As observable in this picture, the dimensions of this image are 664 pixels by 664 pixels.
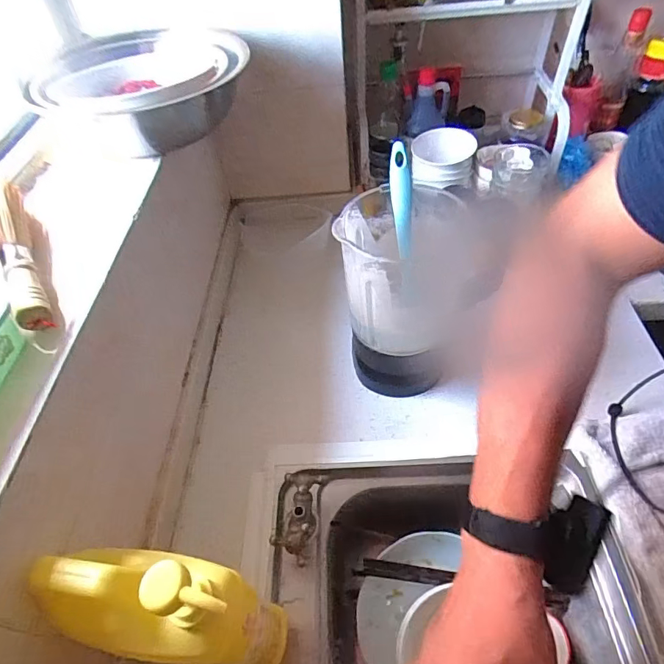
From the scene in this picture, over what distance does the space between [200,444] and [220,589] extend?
32.7 centimetres

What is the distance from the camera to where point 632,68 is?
0.956 metres

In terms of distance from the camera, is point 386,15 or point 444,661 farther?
point 386,15

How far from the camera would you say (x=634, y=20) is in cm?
88.8

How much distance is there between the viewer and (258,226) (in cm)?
90.0

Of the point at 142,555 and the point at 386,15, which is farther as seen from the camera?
the point at 386,15

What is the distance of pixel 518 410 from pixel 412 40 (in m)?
0.818

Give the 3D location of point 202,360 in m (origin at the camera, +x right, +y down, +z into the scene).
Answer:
(-0.203, 0.045, 0.707)

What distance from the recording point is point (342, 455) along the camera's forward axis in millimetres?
605

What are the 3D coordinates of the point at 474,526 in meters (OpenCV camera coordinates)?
(0.103, 0.140, 0.322)

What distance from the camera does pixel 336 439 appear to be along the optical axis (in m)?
0.624

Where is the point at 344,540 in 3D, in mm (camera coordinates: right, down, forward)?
(16, 273, 584)

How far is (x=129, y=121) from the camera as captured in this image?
0.550 meters

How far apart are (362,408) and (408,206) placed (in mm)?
289

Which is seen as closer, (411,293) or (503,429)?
(503,429)

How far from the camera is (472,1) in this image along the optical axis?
32.35 inches

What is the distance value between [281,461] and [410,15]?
0.796 meters

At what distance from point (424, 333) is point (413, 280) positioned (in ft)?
0.308

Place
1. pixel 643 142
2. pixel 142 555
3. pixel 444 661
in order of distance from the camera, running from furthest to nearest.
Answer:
pixel 142 555 → pixel 444 661 → pixel 643 142

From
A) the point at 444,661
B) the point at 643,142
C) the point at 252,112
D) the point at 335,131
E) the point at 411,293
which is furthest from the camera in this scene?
the point at 335,131

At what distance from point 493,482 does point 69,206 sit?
66.5 cm

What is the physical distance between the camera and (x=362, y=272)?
512mm

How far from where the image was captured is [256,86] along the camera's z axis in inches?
28.56
